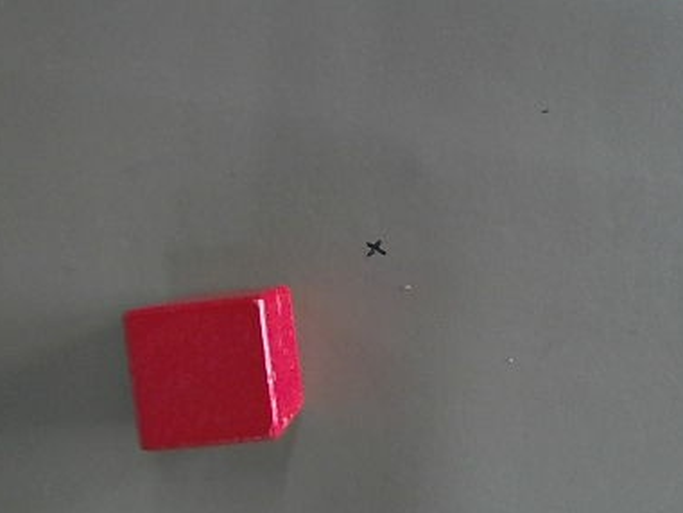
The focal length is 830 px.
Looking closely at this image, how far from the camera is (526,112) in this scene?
315 millimetres

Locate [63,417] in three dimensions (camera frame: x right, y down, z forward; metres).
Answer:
(-0.112, 0.065, 0.344)

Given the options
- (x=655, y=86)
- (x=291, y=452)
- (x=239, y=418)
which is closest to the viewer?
(x=239, y=418)

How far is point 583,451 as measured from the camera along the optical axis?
31.8 centimetres

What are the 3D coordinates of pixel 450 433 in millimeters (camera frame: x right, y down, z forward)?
(43, 69, 324)

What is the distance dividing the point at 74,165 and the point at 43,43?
0.165ft

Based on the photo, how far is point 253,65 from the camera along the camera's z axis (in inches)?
12.91

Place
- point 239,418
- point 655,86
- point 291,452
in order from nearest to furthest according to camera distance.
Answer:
1. point 239,418
2. point 655,86
3. point 291,452

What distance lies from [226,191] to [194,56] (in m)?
0.055

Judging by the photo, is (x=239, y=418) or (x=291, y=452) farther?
(x=291, y=452)

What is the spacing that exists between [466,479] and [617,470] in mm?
58

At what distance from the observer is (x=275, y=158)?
32.8 cm

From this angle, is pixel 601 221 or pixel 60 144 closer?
pixel 601 221

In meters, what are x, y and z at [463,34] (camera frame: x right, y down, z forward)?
(0.047, -0.086, 0.317)

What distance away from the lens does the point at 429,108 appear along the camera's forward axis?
320mm

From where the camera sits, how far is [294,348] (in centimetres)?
32.5

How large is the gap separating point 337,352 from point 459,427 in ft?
0.184

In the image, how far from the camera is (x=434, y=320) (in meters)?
0.323

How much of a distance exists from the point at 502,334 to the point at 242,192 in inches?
4.58

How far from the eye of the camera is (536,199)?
31.6cm

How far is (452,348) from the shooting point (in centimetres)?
32.3

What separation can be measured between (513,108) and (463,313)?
8.2cm
